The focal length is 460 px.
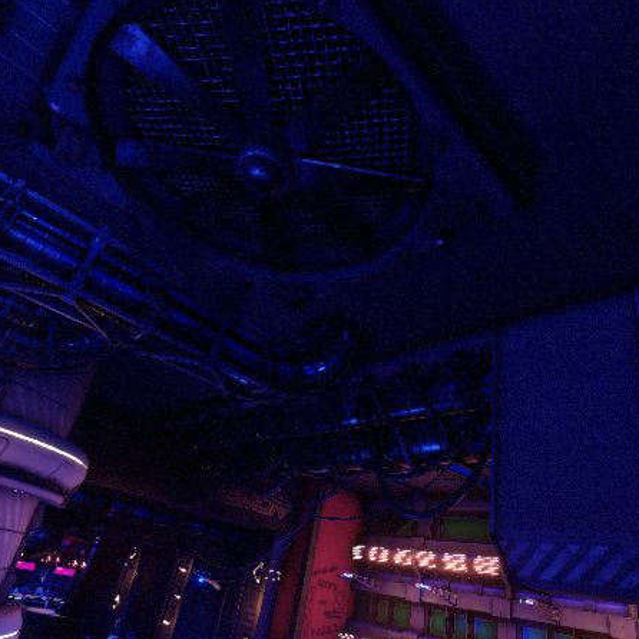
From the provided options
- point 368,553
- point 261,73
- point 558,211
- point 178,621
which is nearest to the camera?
point 261,73

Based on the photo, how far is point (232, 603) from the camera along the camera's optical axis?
27.5m

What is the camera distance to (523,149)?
6.22 meters

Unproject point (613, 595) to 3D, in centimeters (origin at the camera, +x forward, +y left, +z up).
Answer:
(697, -480, -450)

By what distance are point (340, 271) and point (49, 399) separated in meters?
10.9

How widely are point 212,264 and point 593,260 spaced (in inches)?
270

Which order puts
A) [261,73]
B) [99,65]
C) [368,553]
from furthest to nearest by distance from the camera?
[368,553], [99,65], [261,73]

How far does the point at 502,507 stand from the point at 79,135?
908cm

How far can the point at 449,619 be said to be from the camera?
71.7 feet

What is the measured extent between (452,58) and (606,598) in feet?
29.4

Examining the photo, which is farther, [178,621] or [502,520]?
[178,621]

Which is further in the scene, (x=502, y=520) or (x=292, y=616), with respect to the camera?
(x=292, y=616)

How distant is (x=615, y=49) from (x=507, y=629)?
23.2 metres

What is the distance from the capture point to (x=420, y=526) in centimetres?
2566

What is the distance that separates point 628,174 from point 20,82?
9.17 meters

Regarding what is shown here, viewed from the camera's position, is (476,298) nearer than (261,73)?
No

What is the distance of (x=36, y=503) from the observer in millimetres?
14483

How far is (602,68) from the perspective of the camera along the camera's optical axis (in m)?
5.57

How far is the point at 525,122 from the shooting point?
632cm

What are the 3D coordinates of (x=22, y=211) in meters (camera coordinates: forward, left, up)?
(7.50, 4.63, 1.65)

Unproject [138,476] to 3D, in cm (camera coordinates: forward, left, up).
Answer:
(2210, 875, -769)

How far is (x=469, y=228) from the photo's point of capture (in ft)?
26.6

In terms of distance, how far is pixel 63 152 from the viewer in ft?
22.1
